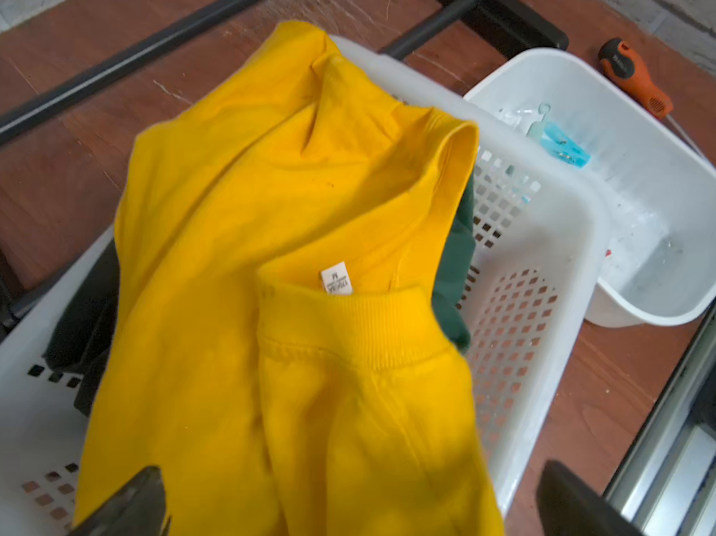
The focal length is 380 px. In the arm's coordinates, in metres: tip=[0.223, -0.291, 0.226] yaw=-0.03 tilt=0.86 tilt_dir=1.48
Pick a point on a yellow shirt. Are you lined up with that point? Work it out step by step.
Yellow shirt: at (293, 397)
Going straight down, the gripper lands at: (349, 467)
Offset right in the picture ≈ -0.020 m
Offset up in the picture ≈ 0.020 m
Picture right, in the arm's axes = (cos(yaw), sin(yaw)) = (cos(-0.03), sin(-0.03)) = (1.000, -0.030)
Picture up, in the arm's axes = (-sin(yaw), cos(yaw)) = (0.030, 1.000)
Move = offset right × picture right + offset up × picture up = -0.020 × (1.000, -0.030) + 0.020 × (0.030, 1.000) = (-0.019, 0.021) m
New position = tip + move = (0.223, -0.291) + (-0.019, 0.021) = (0.204, -0.270) m
Length of the move = √((-0.019)² + 0.021²) = 0.028 m
Lined up (within 0.02 m)? 0.028 ≥ 0.02, so no
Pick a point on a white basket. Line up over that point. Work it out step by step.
White basket: at (680, 218)
Going straight down, the gripper lands at: (349, 467)
Offset right in the picture ≈ 0.329 m
Offset up in the picture ≈ 0.182 m
Picture right, in the arm's axes = (cos(yaw), sin(yaw)) = (cos(-0.03), sin(-0.03)) = (1.000, -0.030)
Picture up, in the arm's axes = (-sin(yaw), cos(yaw)) = (0.030, 1.000)
Move = offset right × picture right + offset up × picture up = 0.329 × (1.000, -0.030) + 0.182 × (0.030, 1.000) = (0.334, 0.172) m
New position = tip + move = (0.223, -0.291) + (0.334, 0.172) = (0.557, -0.119) m
Length of the move = √(0.334² + 0.172²) = 0.376 m
Lined up before moving (within 0.02 m)? 0.376 ≥ 0.02, so no
